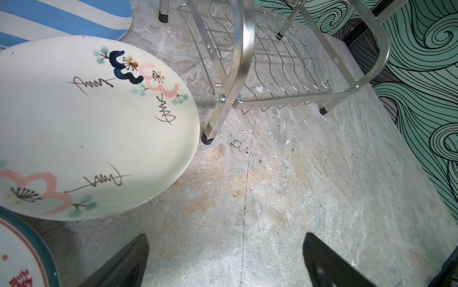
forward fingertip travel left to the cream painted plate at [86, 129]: 9.9 cm
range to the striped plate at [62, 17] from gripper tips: 31.6 cm
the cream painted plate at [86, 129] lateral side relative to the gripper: left
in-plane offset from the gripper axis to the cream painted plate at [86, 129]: left: 14.4 cm; up: 2.8 cm
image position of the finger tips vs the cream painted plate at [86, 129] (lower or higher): lower
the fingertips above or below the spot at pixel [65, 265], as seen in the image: above
